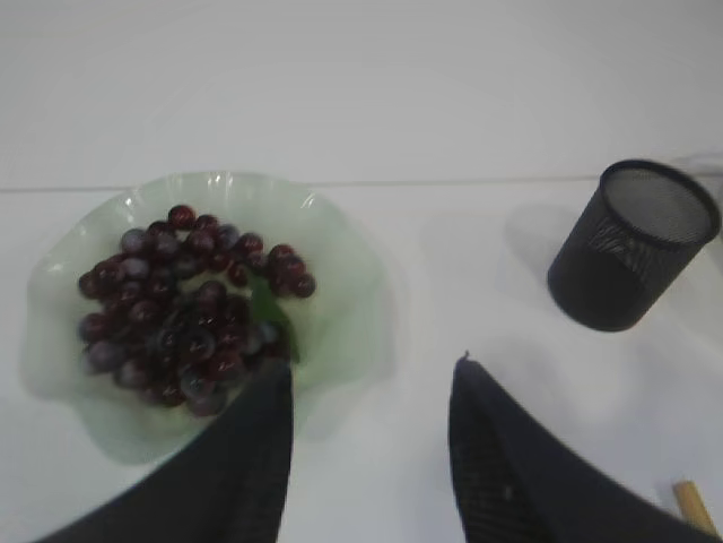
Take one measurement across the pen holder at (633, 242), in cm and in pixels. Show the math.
True size ≈ 13.1 cm
Edges: (562, 311), (686, 175)
Size in pixels = sqrt((686 - 562)^2 + (311 - 175)^2) = 184 px
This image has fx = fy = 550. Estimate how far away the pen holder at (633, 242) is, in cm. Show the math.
Distance = focal length * true size / size in pixels = 550 * 13.1 / 184 = 39.2 cm
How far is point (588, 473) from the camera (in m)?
0.08
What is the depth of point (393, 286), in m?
0.43
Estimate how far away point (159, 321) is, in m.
0.32
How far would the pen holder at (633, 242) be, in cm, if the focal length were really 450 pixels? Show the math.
Distance = focal length * true size / size in pixels = 450 * 13.1 / 184 = 32.0 cm
